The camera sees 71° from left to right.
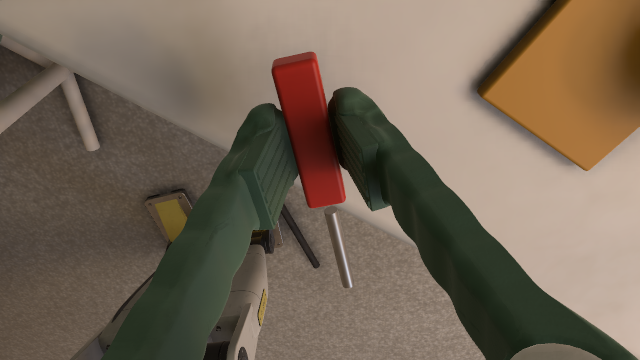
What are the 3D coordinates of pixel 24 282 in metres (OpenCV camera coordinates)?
(-0.836, 0.290, 1.266)

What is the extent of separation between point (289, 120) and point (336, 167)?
0.026m

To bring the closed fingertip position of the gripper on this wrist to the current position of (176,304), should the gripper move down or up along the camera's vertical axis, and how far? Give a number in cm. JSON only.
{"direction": "down", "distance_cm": 4.7}

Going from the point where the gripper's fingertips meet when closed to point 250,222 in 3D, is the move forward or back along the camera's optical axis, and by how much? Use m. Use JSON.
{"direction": "back", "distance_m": 0.031}

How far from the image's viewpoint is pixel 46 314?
4.402ft

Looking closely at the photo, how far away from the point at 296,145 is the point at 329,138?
0.012 metres

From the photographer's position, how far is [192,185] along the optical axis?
3.619 feet

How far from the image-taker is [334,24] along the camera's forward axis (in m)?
0.196

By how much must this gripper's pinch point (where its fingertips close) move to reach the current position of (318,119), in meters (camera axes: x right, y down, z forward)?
(0.002, -0.003, -0.016)

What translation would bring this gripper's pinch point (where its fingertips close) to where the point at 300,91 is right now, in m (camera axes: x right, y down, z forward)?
(-0.004, -0.012, -0.021)

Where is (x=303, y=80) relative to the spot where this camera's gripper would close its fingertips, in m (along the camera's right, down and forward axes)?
(-0.003, -0.016, -0.023)

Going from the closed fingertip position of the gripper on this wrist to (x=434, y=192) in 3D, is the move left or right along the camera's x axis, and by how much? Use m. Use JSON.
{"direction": "right", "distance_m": 0.032}

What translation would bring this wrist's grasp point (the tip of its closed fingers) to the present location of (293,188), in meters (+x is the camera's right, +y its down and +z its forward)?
(-0.063, 0.040, 0.943)

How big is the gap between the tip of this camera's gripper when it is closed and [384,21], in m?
0.064

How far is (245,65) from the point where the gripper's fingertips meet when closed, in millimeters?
55

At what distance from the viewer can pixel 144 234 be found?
1184 millimetres

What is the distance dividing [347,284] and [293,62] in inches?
4.43

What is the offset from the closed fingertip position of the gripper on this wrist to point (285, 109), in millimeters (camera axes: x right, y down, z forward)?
(-9, -7, -18)

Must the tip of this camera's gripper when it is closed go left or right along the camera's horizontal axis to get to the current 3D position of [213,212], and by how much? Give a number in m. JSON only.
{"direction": "left", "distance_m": 0.027}

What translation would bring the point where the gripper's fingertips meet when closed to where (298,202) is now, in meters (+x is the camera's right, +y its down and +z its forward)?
(-0.052, 0.076, 0.967)
